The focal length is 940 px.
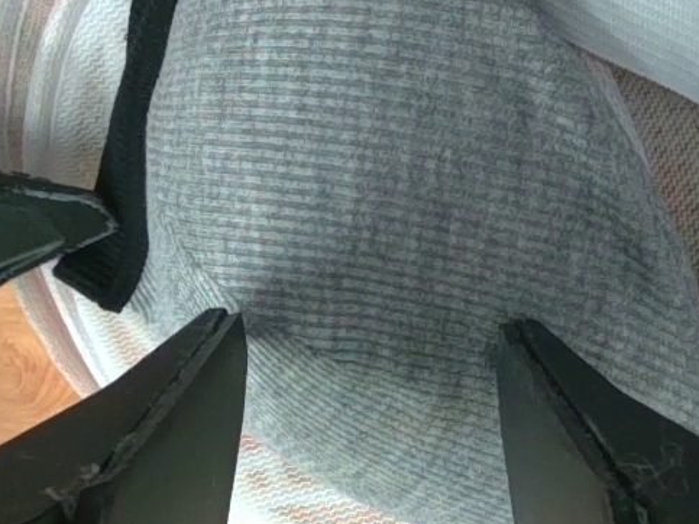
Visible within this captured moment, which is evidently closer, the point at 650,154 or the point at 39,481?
the point at 39,481

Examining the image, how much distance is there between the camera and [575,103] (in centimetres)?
14.0

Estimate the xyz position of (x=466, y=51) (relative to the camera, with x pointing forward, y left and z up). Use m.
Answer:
(0.141, -0.018, 0.032)

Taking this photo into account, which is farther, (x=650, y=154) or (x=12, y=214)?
(x=12, y=214)

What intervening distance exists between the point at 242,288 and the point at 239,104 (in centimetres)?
3.1

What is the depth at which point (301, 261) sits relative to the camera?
0.150 meters

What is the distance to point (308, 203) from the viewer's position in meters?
0.148

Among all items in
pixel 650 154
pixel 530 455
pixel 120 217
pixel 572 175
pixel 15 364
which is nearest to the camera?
pixel 530 455

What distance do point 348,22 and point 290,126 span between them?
0.062 ft

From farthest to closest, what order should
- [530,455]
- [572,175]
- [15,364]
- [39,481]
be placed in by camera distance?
1. [15,364]
2. [572,175]
3. [530,455]
4. [39,481]

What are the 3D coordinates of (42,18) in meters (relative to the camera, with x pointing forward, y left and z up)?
(0.204, 0.067, 0.054)

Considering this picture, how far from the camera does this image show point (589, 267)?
5.53 inches

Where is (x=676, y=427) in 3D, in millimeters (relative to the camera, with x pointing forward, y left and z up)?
(95, -33, -17)

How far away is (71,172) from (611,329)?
0.131 m

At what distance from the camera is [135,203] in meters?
0.190

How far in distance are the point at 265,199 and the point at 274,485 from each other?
82 mm

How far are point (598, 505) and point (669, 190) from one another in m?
0.095

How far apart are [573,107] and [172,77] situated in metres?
0.073

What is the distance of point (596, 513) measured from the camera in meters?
0.080

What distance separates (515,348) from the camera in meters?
0.127

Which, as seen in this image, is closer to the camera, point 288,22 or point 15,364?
point 288,22

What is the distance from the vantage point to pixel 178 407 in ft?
0.344

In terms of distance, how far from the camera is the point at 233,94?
15.5 centimetres
